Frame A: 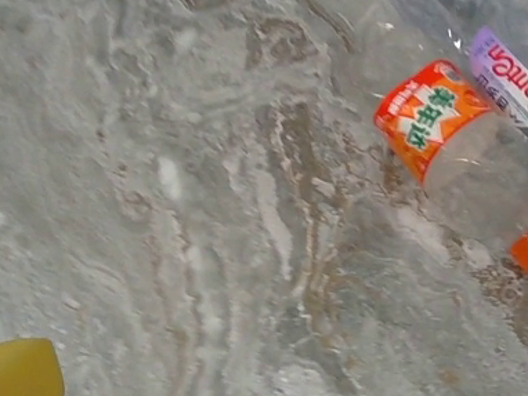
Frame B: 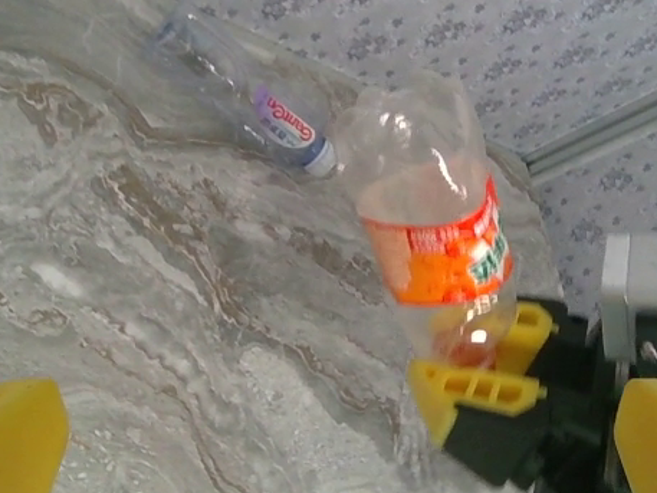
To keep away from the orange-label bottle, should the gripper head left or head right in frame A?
left

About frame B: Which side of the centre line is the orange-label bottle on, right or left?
right

